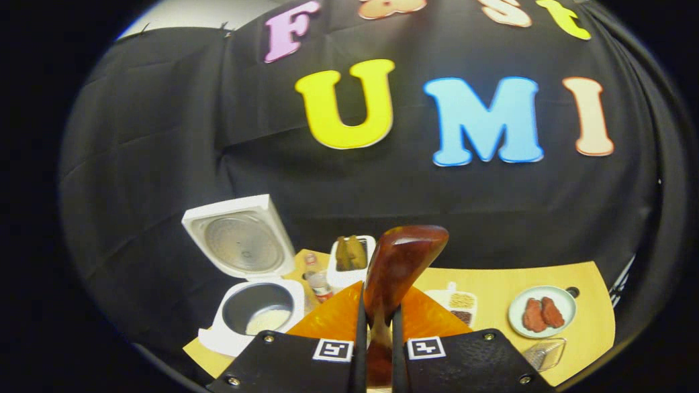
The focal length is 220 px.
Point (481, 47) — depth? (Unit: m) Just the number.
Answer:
0.392
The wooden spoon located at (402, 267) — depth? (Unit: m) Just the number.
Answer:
0.079
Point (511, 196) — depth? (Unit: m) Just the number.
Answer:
0.525
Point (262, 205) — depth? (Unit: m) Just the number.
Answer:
0.364
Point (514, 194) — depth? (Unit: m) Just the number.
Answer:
0.519
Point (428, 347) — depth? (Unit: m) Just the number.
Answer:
0.059
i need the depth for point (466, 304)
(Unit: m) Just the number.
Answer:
0.435
